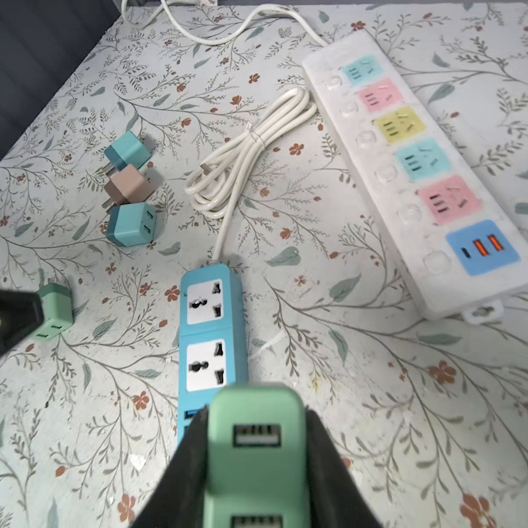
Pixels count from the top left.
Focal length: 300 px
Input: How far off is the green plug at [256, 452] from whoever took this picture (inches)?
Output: 2.9 inches.
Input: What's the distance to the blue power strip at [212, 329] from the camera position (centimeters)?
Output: 24.5 centimeters.
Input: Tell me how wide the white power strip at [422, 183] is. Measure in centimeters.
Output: 8.3 centimeters.
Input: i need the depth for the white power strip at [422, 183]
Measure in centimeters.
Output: 24.2 centimeters.
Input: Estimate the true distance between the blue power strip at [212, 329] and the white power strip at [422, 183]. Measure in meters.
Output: 0.206 meters.
